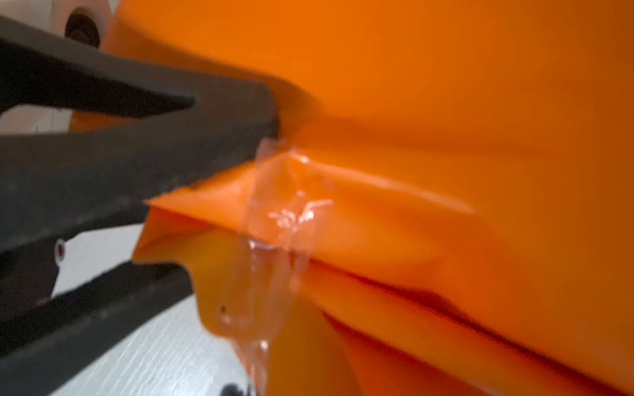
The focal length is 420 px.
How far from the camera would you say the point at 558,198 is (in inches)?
2.73

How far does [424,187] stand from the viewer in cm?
6.9

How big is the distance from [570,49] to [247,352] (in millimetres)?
71

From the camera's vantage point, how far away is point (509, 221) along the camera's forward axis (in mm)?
69

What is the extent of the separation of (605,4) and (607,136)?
0.066 ft

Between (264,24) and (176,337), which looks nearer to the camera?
(264,24)

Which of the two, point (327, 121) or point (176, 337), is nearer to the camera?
point (327, 121)

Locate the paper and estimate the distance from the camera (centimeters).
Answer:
[509, 26], 7.5 centimeters

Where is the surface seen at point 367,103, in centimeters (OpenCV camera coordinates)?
(0.8, -1.6, 7.7)

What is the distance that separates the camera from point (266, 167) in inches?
2.86

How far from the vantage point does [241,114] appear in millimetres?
72

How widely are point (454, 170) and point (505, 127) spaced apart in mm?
11

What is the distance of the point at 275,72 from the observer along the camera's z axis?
81mm

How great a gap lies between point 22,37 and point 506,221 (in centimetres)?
9.2

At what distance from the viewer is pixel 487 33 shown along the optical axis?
76 mm

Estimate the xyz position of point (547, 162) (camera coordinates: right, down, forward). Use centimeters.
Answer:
(3.4, -0.5, 7.1)

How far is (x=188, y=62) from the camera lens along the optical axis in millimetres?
86
